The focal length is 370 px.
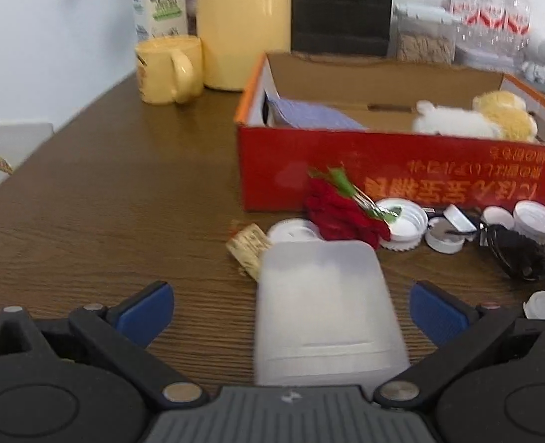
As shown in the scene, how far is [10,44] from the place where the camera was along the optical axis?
0.722 metres

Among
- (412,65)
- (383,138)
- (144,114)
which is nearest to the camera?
(383,138)

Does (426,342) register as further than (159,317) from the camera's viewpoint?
Yes

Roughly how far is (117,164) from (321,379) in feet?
0.987

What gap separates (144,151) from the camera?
37.0 centimetres

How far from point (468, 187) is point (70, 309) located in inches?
11.64

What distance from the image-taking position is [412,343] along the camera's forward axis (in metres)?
0.189

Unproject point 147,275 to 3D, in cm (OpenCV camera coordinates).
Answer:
(-8.2, 3.6, 23.5)

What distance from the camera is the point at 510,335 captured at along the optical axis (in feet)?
0.260

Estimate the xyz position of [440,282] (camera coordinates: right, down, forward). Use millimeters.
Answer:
(109, 41, 223)

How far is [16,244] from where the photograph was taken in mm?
255

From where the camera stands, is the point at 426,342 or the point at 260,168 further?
the point at 260,168

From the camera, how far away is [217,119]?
429 millimetres

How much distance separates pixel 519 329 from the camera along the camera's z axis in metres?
0.080

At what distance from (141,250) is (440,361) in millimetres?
224

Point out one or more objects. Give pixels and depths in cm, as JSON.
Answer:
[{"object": "mug", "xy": [168, 69], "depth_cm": 44.1}, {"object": "yellow jug", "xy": [245, 5], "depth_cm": 43.5}, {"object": "translucent white plastic container", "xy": [325, 298], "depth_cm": 16.6}]

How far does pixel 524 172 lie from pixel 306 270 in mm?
202

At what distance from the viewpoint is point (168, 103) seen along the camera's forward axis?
0.474m
